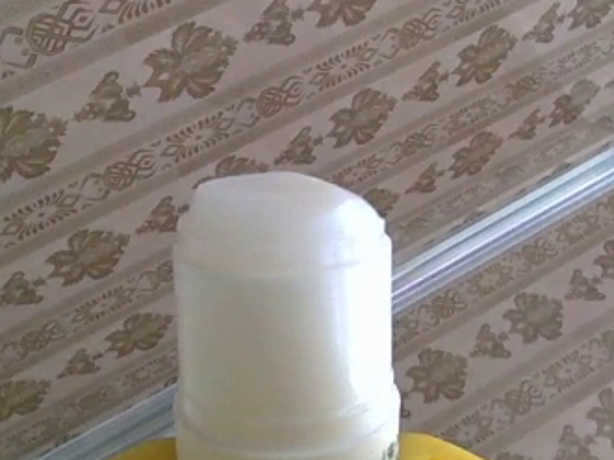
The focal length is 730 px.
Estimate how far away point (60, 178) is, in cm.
54.5
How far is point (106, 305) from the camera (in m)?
0.672
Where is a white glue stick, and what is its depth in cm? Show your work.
Location: (290, 397)
Endpoints: (176, 417), (397, 414)
Apparent size = sqrt((397 - 176)**2 + (417 - 414)**2) = 221 px
Actual size ~ 2.3 cm
Depth = focal length * actual size / apparent size = 730 * 2.3 / 221 = 7.6 cm
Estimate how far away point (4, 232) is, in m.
0.554
